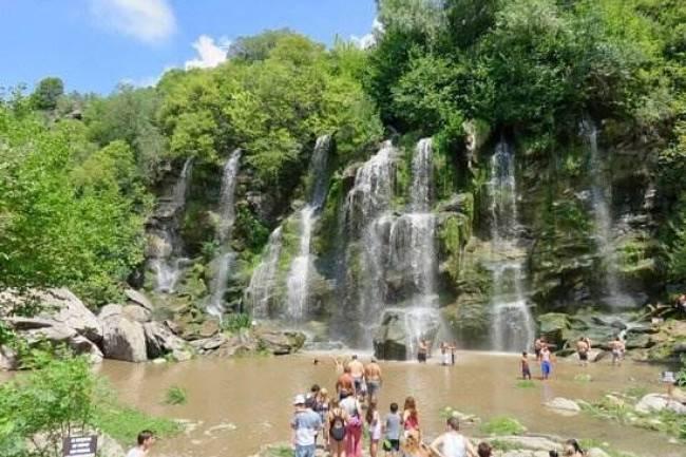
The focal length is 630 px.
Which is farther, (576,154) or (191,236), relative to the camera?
(191,236)

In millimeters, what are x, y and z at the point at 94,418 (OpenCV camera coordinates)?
(-4221, 3226, 10672)

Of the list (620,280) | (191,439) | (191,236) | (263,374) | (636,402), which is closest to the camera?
(191,439)

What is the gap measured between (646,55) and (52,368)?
117 ft

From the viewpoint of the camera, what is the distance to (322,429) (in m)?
14.0

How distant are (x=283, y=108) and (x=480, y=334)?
27.2 meters

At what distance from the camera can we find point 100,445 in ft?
41.4

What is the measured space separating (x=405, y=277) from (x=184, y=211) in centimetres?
2286

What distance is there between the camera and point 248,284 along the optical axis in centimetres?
4222

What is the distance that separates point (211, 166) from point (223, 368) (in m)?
26.7

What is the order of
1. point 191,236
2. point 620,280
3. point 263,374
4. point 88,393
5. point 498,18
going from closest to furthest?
1. point 88,393
2. point 263,374
3. point 620,280
4. point 498,18
5. point 191,236

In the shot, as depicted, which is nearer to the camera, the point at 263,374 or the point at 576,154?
the point at 263,374

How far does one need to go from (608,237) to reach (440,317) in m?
9.71

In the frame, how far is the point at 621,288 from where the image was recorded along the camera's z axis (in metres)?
31.8

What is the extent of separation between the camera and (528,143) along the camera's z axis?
120 ft

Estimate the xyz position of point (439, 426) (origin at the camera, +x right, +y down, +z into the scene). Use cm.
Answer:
(250, 514, 1628)

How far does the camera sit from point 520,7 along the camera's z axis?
38.8 m

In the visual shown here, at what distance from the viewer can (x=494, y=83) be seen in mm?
39094

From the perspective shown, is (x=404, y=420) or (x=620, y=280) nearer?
(x=404, y=420)

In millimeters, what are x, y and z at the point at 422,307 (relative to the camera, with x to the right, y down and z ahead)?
(4343, 4314, 34250)

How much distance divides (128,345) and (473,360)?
16.7 metres

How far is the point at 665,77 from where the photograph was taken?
35.3 metres

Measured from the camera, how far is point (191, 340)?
112 ft
